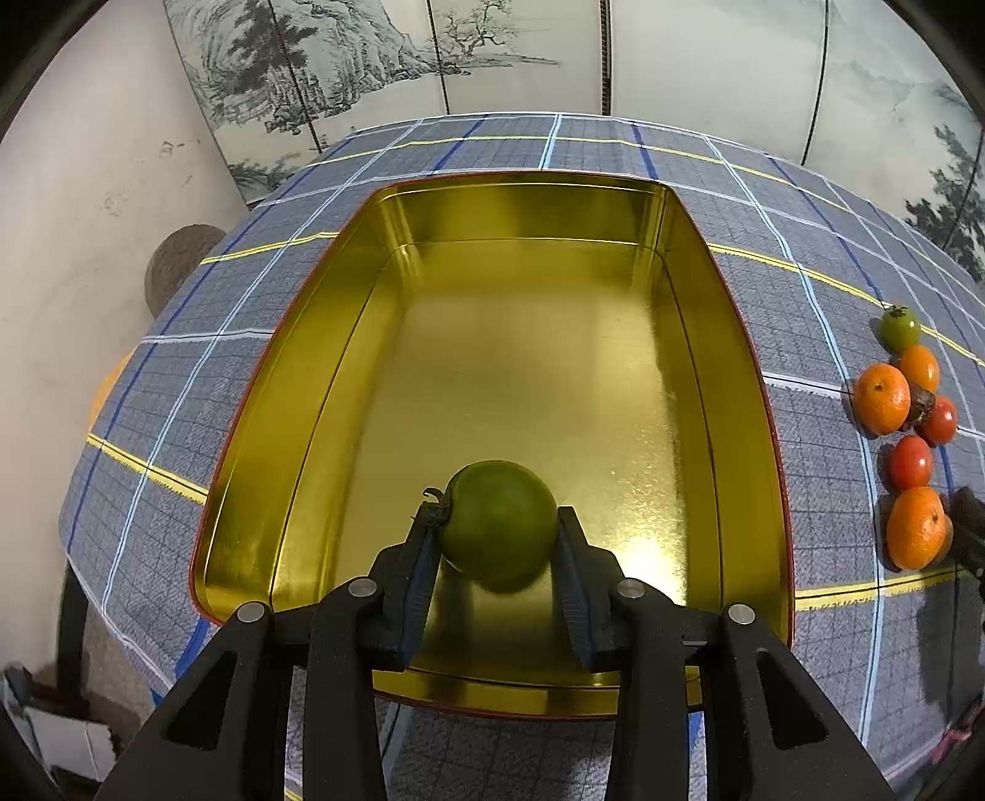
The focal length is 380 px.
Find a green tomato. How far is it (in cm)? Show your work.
Position in the image: (500, 529)
Opposite edges: (449, 518), (556, 534)
Size in pixels = √((556 - 449)² + (534 - 518)²) = 108 px
Physical size ≈ 3.1 cm
Distance = focal length × physical size / size in pixels = 380 × 3.1 / 108 = 10.9 cm
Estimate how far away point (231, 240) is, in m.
0.309
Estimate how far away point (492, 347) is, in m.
0.178
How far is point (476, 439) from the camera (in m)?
0.154
